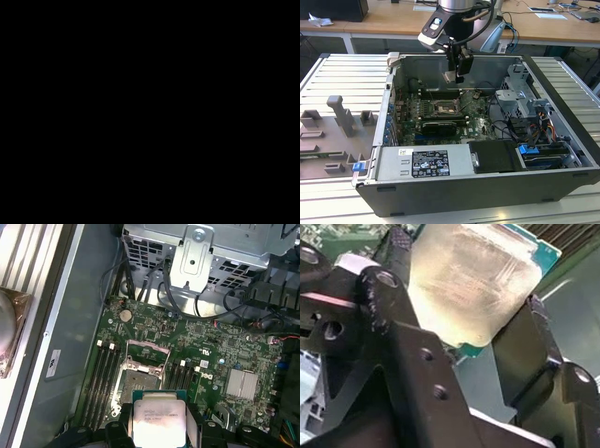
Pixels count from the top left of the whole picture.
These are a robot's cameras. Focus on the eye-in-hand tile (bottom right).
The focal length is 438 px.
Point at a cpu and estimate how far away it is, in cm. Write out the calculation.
Position in the image: (473, 276)
Opposite edges: (412, 243), (520, 307)
Span in the image = sqrt((520 - 412)**2 + (307 - 243)**2) = 126 px
Physical span ~ 4.2 cm
Distance from the camera = focal length * physical span / span in the image = 438 * 4.2 / 126 = 14.6 cm
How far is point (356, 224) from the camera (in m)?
0.300
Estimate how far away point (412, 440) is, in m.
0.069
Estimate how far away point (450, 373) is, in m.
0.085
